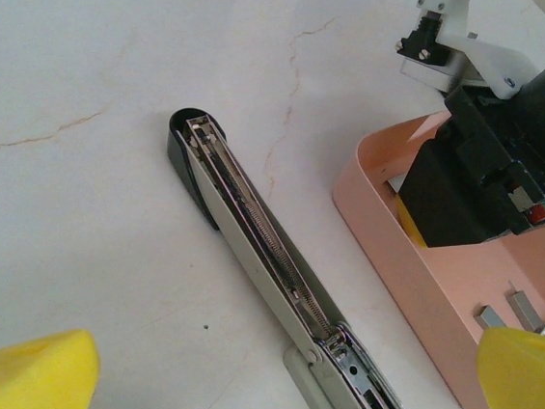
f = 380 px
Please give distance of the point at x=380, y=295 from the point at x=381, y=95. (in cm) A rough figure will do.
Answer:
18 cm
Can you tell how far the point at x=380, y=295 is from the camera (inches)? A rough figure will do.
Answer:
9 in
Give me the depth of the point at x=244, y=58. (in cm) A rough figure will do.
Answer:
28 cm
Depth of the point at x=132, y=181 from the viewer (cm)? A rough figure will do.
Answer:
21 cm
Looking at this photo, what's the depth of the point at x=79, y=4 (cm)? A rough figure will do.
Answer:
25 cm
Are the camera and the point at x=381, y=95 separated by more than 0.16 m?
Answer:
yes
